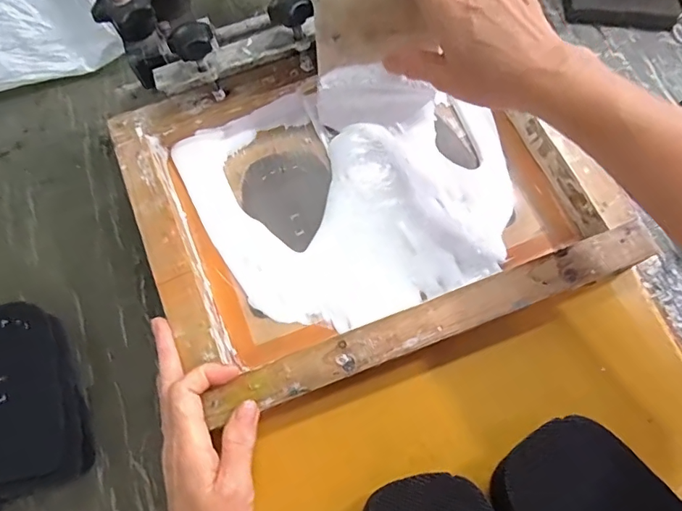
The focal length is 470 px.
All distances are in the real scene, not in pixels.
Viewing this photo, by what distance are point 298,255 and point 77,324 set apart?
21.5 centimetres

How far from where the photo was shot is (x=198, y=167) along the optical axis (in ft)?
1.364

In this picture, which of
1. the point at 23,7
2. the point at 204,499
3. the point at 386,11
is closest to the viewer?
the point at 204,499

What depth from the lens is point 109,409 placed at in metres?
0.403

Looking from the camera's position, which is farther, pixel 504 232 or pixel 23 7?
pixel 23 7

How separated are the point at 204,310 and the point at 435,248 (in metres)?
0.186

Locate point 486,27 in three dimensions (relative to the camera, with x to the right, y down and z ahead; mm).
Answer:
(89, -139, 289)

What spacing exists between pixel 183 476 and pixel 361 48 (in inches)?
13.01

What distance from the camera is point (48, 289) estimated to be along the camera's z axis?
439 mm

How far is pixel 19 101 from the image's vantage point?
0.520 meters

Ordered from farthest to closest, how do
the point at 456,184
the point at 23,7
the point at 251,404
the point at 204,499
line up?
the point at 23,7 > the point at 456,184 > the point at 251,404 > the point at 204,499

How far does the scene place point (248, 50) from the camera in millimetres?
384

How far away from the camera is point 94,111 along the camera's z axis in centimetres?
50.9

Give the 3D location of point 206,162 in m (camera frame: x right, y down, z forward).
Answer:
(-0.118, -0.081, 0.417)

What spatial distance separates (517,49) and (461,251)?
6.10 inches

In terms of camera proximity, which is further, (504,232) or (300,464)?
(504,232)

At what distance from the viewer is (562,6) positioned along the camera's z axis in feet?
1.702

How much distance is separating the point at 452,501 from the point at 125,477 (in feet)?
0.861

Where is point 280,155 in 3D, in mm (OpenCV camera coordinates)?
(-53, -88, 419)

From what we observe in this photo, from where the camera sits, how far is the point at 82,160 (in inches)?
19.33

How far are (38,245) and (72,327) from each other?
9.6 centimetres

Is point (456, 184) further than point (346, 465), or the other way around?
point (456, 184)

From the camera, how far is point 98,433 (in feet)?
1.300
